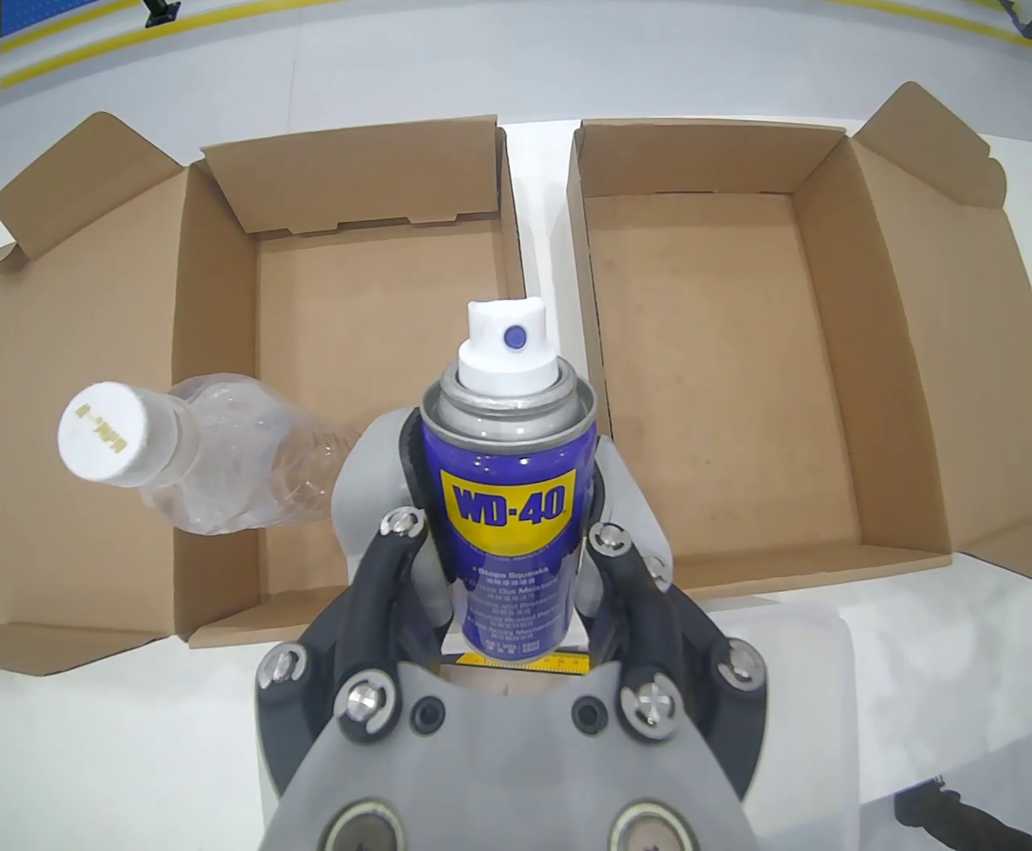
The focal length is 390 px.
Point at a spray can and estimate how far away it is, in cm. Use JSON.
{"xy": [505, 450], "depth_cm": 8.8}
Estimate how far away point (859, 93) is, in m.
1.37
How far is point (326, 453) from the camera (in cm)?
20.0
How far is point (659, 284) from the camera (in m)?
0.31
